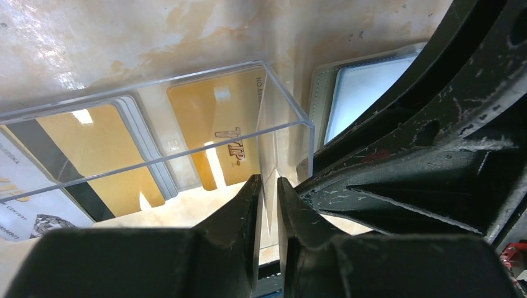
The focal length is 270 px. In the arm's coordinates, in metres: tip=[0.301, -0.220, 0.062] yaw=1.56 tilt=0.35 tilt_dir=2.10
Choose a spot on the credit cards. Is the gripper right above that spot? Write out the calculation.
Credit cards: pixel (214, 118)
Spot straight below the gripper: (249, 140)
Offset right in the image ≈ -0.020 m
Offset up in the image ≈ 0.022 m
Image right, in the arm's axes = (cos(yaw), sin(yaw)) = (cos(1.56), sin(1.56)) = (0.011, 1.000)
Image up, in the arm's axes = (-sin(yaw), cos(yaw)) = (-1.000, 0.011)
Move = offset right · image right + offset up · image up = -0.020 · (0.011, 1.000) + 0.022 · (-1.000, 0.011) = (-0.022, -0.020) m
Goal = tip + move = (0.301, -0.220) + (-0.022, -0.020) = (0.279, -0.240) m
Length of the move = √((-0.022)² + (-0.020)²) = 0.030 m
Lined up (within 0.02 m)? 0.030 ≥ 0.02, so no
